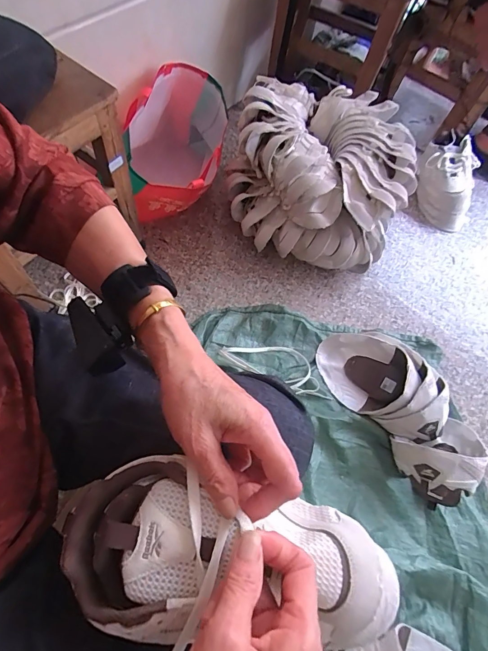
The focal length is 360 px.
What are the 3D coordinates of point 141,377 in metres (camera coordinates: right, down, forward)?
(-0.093, 0.047, 0.329)

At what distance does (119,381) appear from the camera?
32.6 cm

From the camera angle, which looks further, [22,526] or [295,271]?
[295,271]

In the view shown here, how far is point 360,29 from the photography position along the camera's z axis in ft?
2.686

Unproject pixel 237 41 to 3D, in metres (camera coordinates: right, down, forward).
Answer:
(-0.016, -0.671, 0.834)

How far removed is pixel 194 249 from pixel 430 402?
1.933 feet

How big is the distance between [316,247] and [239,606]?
66.3 centimetres

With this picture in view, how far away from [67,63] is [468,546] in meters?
1.026

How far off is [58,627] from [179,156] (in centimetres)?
87.7

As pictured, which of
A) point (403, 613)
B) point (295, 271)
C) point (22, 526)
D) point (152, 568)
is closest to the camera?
point (152, 568)

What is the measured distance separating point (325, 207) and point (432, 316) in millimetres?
373

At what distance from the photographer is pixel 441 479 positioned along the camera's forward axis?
0.617 meters

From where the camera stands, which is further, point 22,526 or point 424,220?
point 424,220

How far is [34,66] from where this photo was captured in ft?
1.504

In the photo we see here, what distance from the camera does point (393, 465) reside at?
0.709 metres

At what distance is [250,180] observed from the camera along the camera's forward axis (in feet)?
2.662

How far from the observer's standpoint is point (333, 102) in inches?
29.50

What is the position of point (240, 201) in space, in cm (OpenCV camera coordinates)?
(-0.8, -28.6, 82.2)

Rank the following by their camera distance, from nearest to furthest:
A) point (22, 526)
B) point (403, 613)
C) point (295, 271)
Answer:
point (22, 526)
point (403, 613)
point (295, 271)

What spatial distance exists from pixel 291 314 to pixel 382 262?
0.991 ft

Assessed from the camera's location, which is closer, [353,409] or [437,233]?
[353,409]

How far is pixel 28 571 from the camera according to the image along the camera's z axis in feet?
1.004

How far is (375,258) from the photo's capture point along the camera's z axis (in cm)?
86.2
